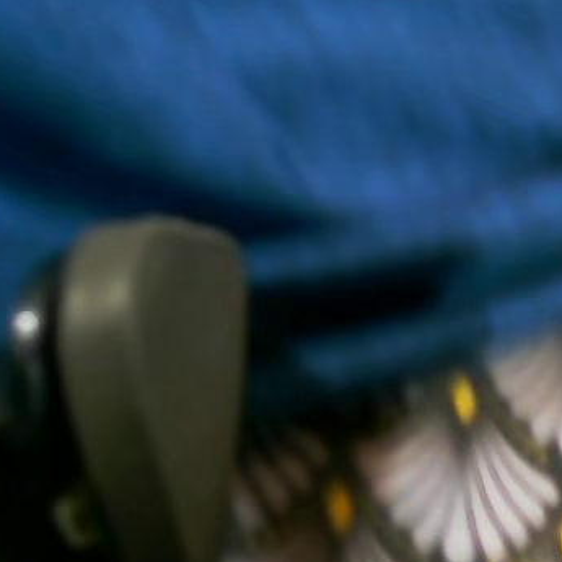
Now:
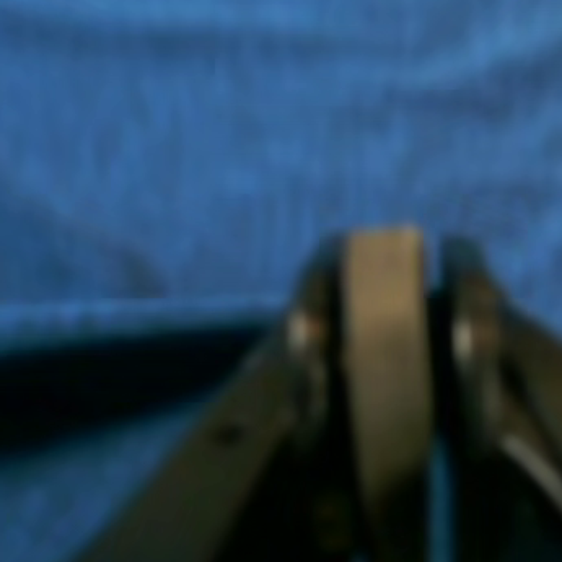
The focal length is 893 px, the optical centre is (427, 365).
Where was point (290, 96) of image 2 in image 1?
out of view
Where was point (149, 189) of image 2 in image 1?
out of view
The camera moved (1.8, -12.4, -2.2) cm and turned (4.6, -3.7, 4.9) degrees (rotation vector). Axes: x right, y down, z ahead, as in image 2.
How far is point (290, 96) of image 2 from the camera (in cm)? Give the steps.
Same point in image 1: out of view, so can't triangulate
Depth by eye ≈ 21.6 cm
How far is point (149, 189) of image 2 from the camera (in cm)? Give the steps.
Same point in image 1: out of view, so can't triangulate
Depth by eye ≈ 20.3 cm
